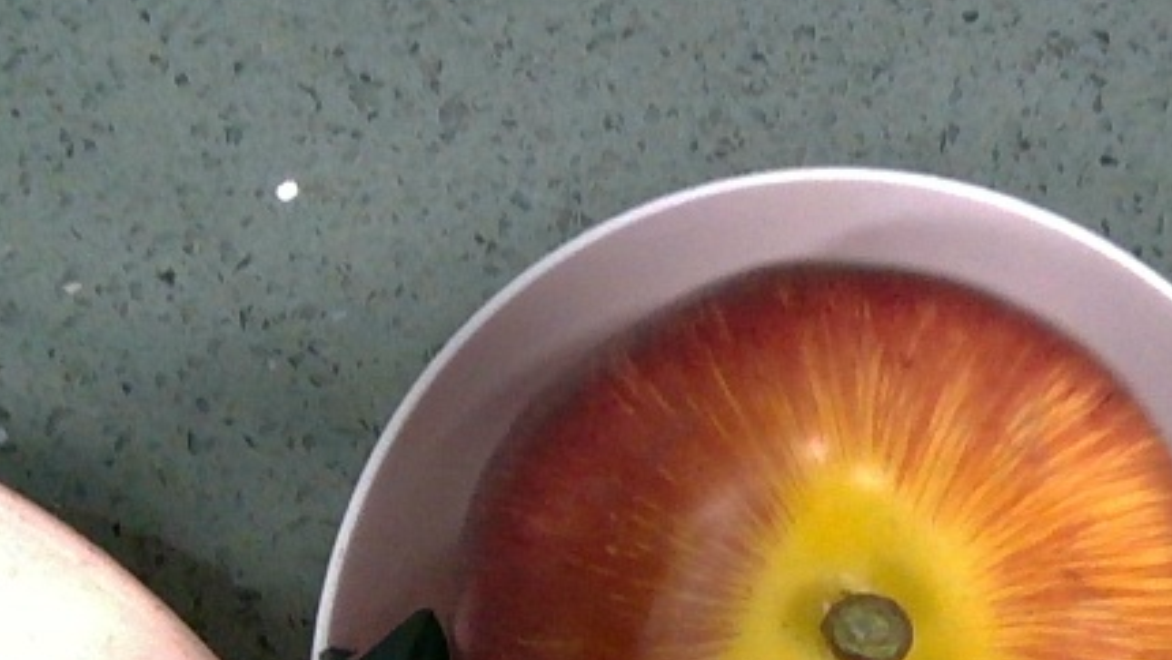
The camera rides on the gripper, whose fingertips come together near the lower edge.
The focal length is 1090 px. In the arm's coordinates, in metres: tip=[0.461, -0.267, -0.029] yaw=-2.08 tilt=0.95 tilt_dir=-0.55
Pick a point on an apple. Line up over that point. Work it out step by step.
Apple: at (843, 655)
Going straight down, the gripper lands at: (828, 649)
Error right in the image ~ -0.001 m
Error up in the image ~ -0.004 m
Image right, in the arm's axes = (cos(yaw), sin(yaw)) = (cos(-2.08), sin(-2.08)) = (-0.487, -0.873)
Image up, in the arm's axes = (-sin(yaw), cos(yaw)) = (0.873, -0.487)
Move = error right * image right + error up * image up = -0.001 * (-0.487, -0.873) + (-0.004) * (0.873, -0.487) = (-0.003, 0.003) m
Goal = tip + move = (0.461, -0.267) + (-0.003, 0.003) = (0.458, -0.264) m
Length of the move = sqrt((-0.003)**2 + 0.003**2) = 0.004 m
Lined up before the move (within 0.02 m)? 0.004 < 0.02, so yes
